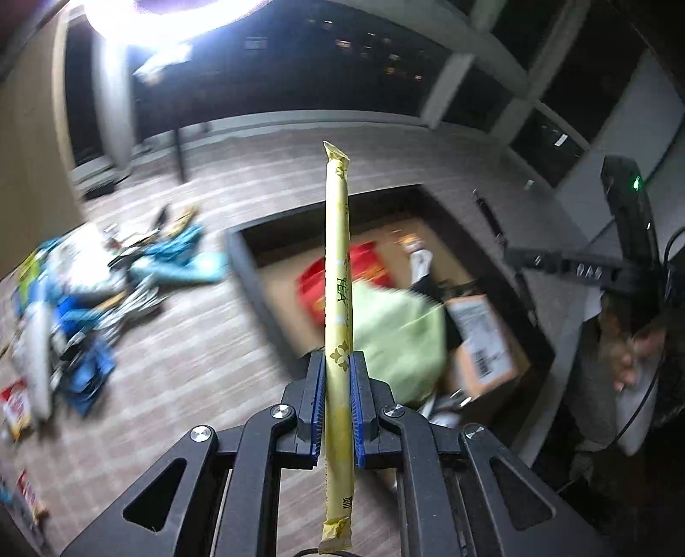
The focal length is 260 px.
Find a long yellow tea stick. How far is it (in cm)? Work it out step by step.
Position in the image: (338, 300)
Edge pixels: (324, 347), (353, 347)
Size in pixels = 353 - 324 = 29 px
True size ≈ 1.3 cm
Depth = focal length * true size / size in pixels = 260 * 1.3 / 29 = 11.7 cm
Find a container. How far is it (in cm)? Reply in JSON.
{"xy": [246, 274], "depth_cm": 22.7}
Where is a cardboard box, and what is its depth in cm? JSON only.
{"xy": [484, 343], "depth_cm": 25.3}
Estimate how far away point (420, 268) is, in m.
0.319
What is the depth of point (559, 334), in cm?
39.1
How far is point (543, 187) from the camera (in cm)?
97.3
